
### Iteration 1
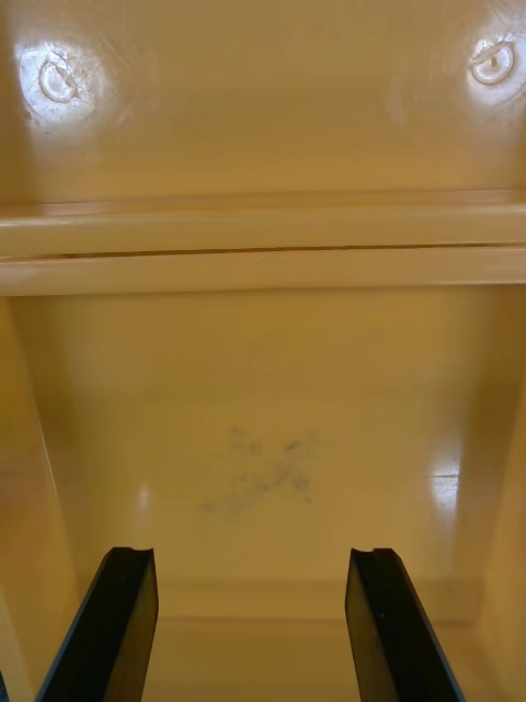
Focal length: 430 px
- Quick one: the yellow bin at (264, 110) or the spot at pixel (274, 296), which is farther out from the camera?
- the spot at pixel (274, 296)
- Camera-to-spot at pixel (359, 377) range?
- roughly 25.6 cm
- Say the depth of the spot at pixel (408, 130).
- roughly 20.9 cm

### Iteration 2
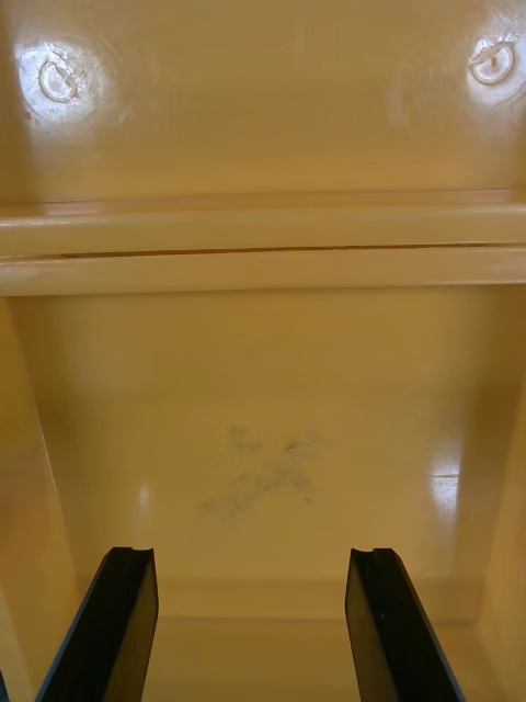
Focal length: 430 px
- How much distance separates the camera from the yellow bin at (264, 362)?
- roughly 25.5 cm

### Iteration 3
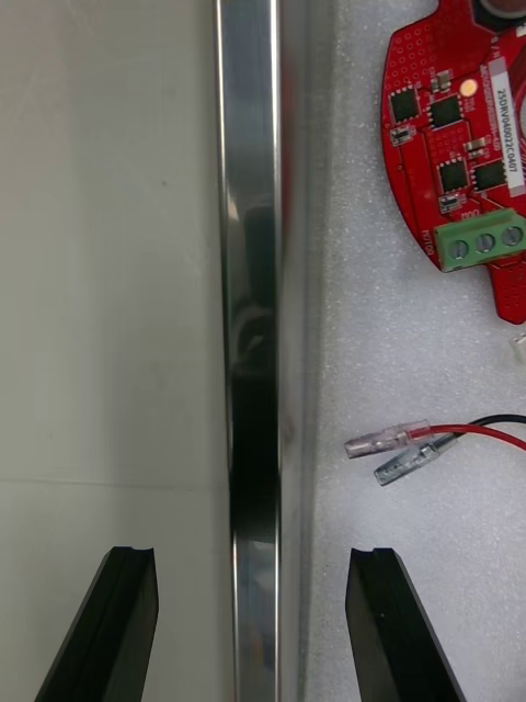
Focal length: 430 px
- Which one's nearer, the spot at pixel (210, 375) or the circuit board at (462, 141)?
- the circuit board at (462, 141)
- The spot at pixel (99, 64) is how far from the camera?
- roughly 10.4 cm
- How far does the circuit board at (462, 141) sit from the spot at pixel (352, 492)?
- roughly 9.3 cm
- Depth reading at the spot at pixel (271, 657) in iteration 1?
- roughly 30.7 cm
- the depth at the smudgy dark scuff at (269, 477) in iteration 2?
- roughly 28.3 cm
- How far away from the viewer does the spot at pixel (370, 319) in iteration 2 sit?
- roughly 24.3 cm
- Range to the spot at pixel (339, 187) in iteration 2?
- roughly 22.0 cm
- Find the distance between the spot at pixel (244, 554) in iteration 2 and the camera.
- roughly 30.6 cm
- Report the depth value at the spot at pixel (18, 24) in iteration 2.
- roughly 20.0 cm
